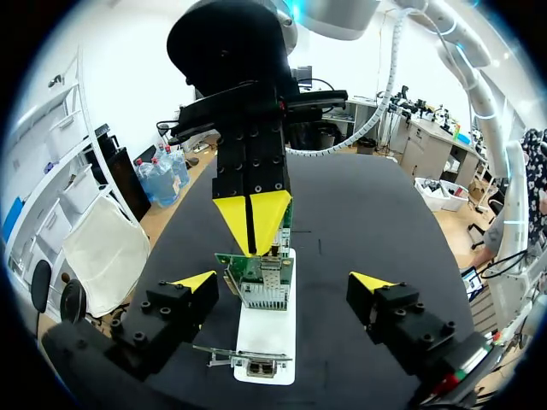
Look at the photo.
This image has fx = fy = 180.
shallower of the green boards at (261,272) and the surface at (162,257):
The green boards at (261,272)
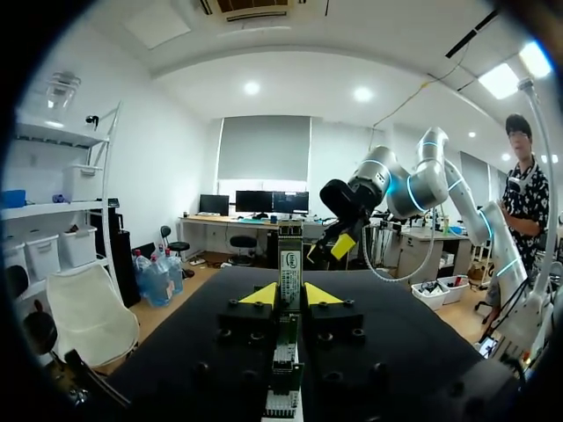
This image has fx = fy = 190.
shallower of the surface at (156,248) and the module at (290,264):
The module at (290,264)
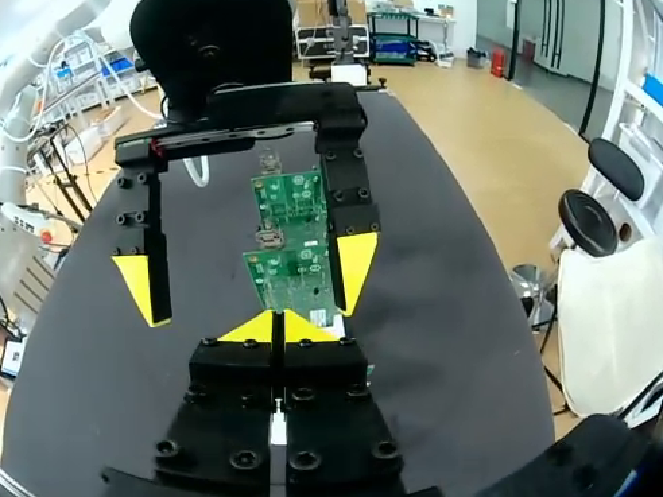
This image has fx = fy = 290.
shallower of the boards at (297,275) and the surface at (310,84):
The surface at (310,84)
